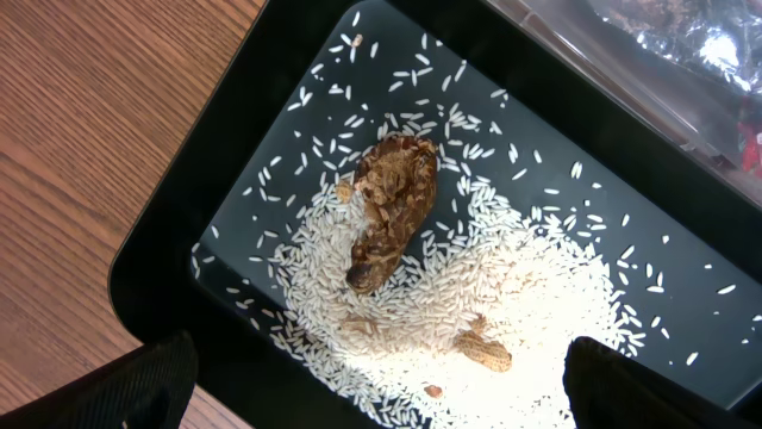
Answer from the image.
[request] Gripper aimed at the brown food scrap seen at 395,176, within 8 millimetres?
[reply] Nope.
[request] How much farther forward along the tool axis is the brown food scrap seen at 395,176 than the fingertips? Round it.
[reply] Around 3 inches forward.
